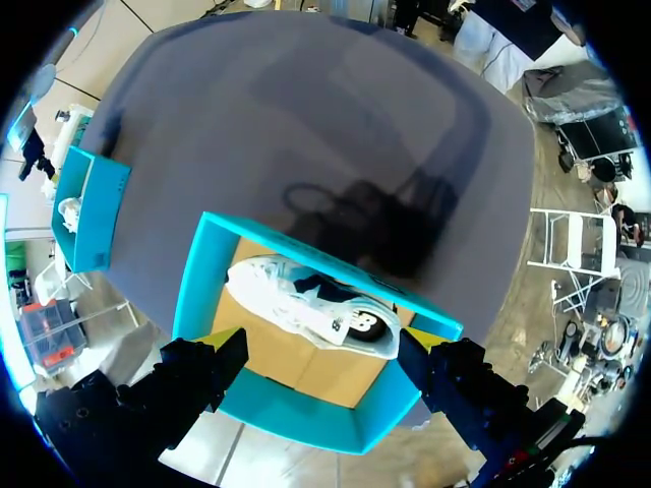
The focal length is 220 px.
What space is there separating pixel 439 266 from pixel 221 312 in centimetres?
43.5

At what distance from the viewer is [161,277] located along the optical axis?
1.264 feet

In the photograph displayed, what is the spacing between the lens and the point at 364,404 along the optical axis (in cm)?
36.1

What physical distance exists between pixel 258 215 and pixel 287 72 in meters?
0.33

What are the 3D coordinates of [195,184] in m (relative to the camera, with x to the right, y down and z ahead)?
(-0.263, -0.133, 0.372)

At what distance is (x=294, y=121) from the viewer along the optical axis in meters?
0.36

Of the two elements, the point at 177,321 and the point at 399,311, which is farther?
the point at 399,311

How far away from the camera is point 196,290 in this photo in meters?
0.27

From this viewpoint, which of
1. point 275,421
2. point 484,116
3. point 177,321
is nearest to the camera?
point 177,321

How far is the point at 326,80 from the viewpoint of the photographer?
354mm

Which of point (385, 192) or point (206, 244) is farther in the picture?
point (385, 192)

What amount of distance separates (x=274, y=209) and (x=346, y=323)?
0.23 meters

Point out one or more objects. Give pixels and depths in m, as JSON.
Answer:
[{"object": "white shoe", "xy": [311, 308], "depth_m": 0.272}]

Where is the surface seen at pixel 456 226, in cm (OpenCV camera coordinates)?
(26.2, -4.5, 36.6)

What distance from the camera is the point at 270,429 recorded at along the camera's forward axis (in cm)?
25.5

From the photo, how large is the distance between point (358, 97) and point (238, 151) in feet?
0.87

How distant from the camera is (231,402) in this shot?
0.910 ft

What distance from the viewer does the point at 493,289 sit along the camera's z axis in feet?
1.22
